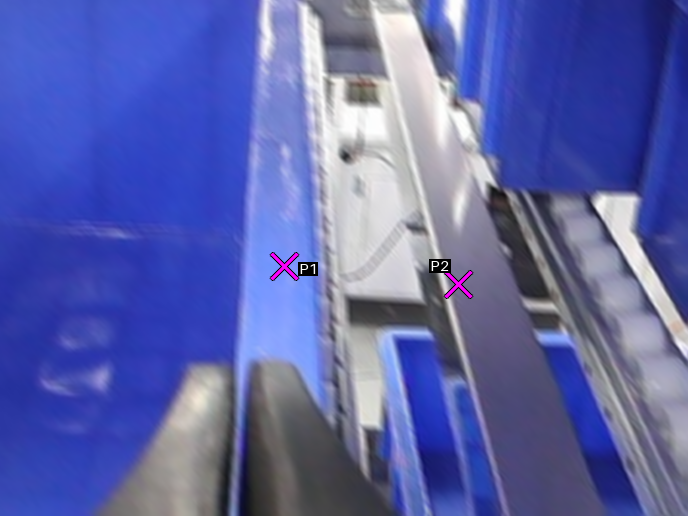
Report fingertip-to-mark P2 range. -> approx. 38 cm
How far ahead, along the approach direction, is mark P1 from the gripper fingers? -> approx. 11 cm
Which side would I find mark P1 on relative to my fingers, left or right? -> right
